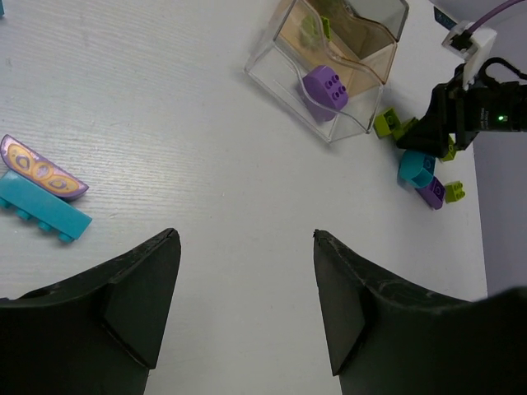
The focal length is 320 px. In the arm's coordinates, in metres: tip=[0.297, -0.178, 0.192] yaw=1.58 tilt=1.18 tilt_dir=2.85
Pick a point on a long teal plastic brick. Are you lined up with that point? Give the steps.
Long teal plastic brick: pixel (31, 201)
Going straight down, the gripper lands at: (141, 250)
Offset right in the picture ≈ -0.087 m
Offset up in the picture ≈ 0.032 m
Picture right, in the arm's axes = (cos(yaw), sin(yaw)) = (cos(1.58), sin(1.58)) = (-0.009, 1.000)
Picture up, in the arm's axes = (-sin(yaw), cos(yaw)) = (-1.000, -0.009)
Move = offset right × picture right + offset up × picture up = -0.087 × (-0.009, 1.000) + 0.032 × (-1.000, -0.009) = (-0.031, -0.087) m
New position = tip + move = (0.297, -0.178) + (-0.031, -0.087) = (0.266, -0.265) m
Length of the move = √((-0.031)² + (-0.087)²) = 0.092 m
Lined up (within 0.02 m)? 0.092 ≥ 0.02, so no
